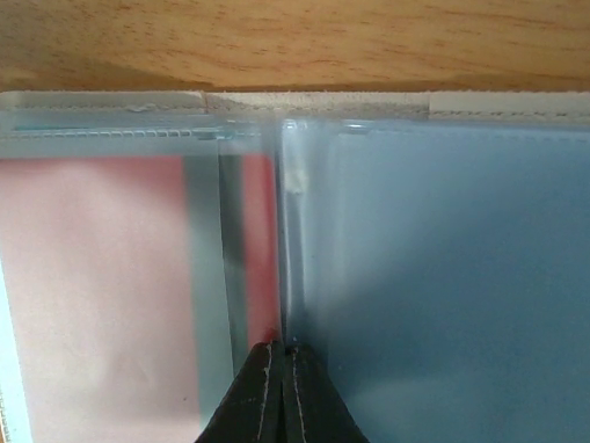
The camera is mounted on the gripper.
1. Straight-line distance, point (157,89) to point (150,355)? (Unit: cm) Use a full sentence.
The straight-line distance between point (157,89) and point (150,355) is 5.6 cm.
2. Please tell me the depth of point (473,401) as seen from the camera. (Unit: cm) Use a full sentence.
The camera is separated from point (473,401) by 7.9 cm.
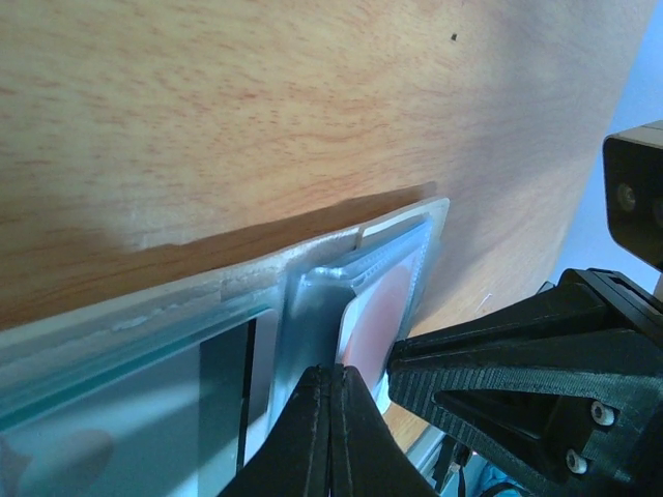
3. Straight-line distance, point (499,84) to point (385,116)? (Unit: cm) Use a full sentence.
The straight-line distance between point (499,84) and point (385,116) is 8.6 cm.
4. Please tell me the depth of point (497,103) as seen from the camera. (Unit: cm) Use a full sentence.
The camera is separated from point (497,103) by 17.1 cm.
